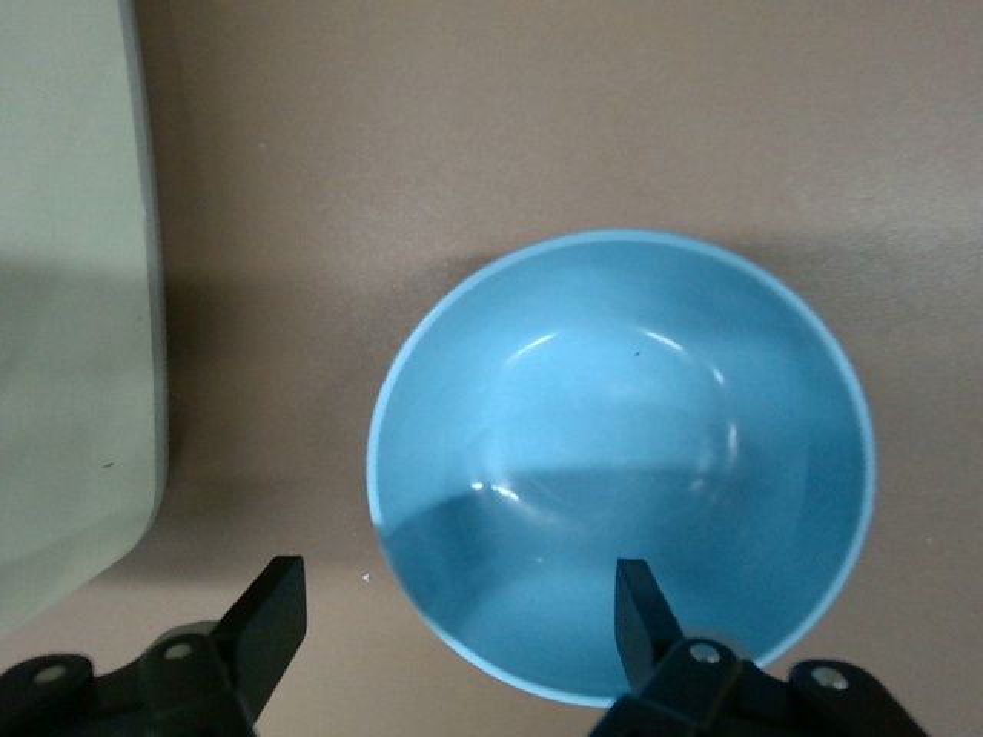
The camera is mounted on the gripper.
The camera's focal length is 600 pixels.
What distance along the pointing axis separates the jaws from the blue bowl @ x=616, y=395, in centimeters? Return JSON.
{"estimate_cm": 4.7}
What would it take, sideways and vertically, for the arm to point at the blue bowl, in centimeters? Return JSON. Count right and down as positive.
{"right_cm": 5.2, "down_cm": -5.1}
